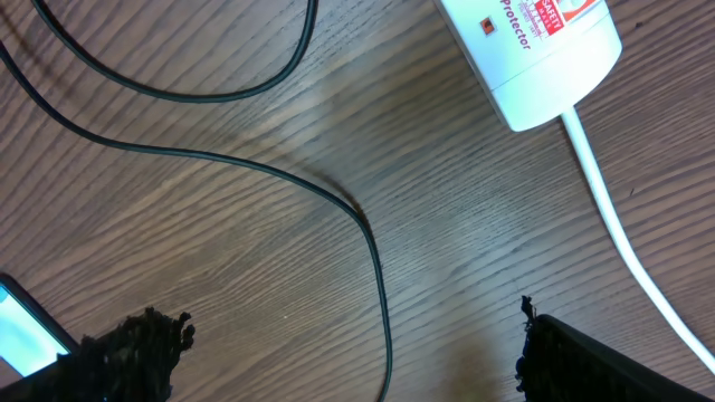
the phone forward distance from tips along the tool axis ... 16.8 cm
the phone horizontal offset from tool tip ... Left 28.8 cm
